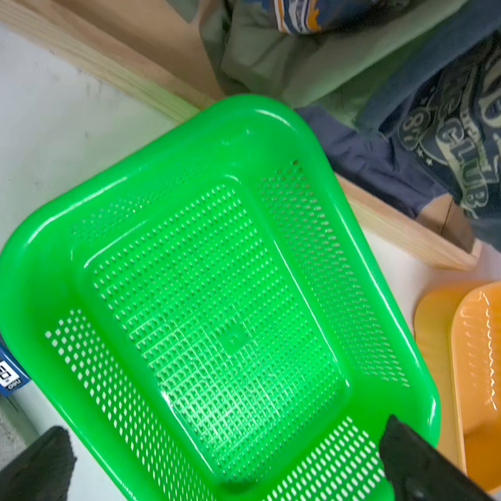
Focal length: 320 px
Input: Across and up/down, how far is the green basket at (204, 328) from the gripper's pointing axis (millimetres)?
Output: 26 mm left; 124 mm down
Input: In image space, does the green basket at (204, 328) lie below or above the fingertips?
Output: above
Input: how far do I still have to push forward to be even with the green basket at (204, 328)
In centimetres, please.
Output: ~20.9 cm
